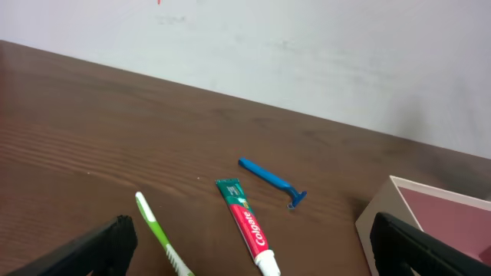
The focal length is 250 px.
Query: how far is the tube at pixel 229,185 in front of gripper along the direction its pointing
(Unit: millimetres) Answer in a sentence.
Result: The remaining forward travel before the fingers are even with the tube at pixel 229,185 is 202 mm.
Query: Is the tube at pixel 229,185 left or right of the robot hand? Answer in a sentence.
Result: Aligning the TCP with the tube at pixel 229,185 requires a shift to the left.
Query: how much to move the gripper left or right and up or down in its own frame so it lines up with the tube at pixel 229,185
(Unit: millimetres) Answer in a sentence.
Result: The in-plane displacement from the gripper axis to the tube at pixel 229,185 amounts to 24 mm to the left and 131 mm down.
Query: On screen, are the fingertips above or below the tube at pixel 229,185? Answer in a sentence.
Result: The fingertips appear below the tube at pixel 229,185 in the shot.
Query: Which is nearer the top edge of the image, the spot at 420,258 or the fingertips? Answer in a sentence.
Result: The fingertips are nearer the top of the image than the spot at 420,258.
